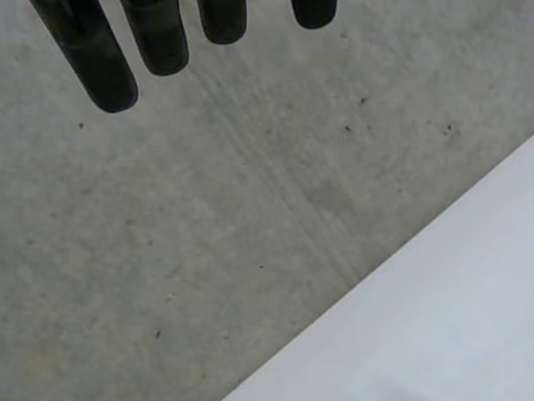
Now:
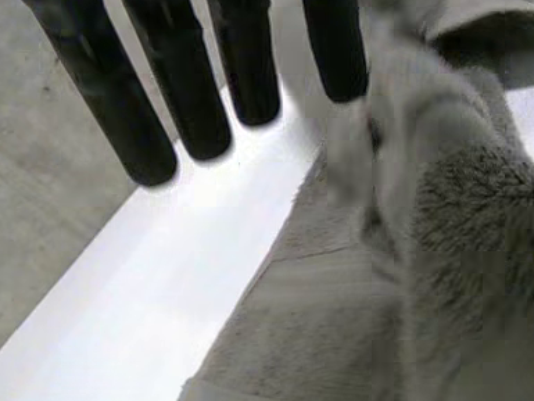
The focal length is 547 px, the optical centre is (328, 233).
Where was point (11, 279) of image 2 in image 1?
[276, 308]
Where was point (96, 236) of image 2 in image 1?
[360, 282]
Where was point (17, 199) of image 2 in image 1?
[298, 230]
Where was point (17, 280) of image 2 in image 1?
[280, 311]
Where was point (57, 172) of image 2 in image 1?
[339, 211]
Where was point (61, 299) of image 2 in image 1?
[321, 341]
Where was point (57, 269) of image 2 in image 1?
[317, 308]
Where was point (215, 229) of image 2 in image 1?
out of view
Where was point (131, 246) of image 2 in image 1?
[409, 305]
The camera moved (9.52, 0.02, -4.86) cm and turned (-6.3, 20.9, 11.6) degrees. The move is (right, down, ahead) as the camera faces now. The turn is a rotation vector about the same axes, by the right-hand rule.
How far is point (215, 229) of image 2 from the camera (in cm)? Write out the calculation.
Match in image 1: out of view, so can't triangulate
Depth ~ 42.6 cm
